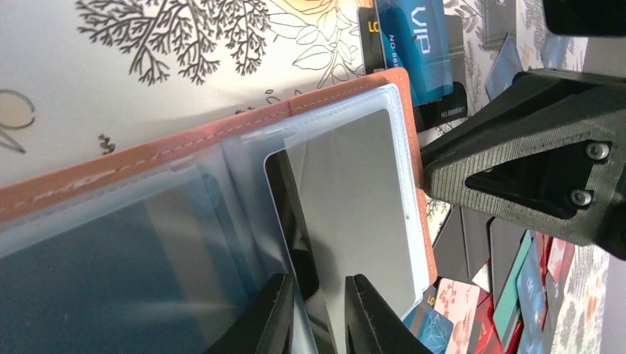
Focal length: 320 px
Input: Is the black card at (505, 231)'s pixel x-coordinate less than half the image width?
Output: no
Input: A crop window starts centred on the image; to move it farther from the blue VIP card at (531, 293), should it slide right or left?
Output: left
